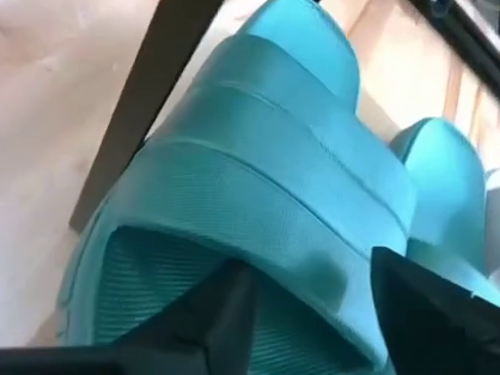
(1) From the tips of the fingers, how far is it to the teal slide in inches? No need to be exact.
Solution: 1 inch
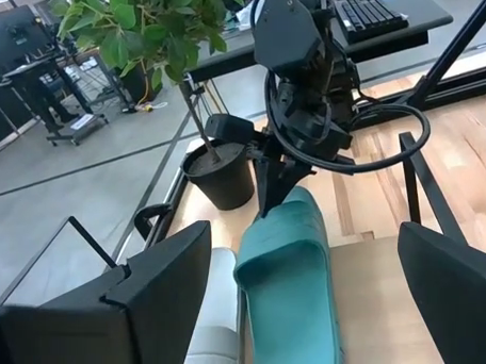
(2) From the tips of the fingers, how far is it to the teal slide in inches? No need to be exact.
Solution: 11 inches
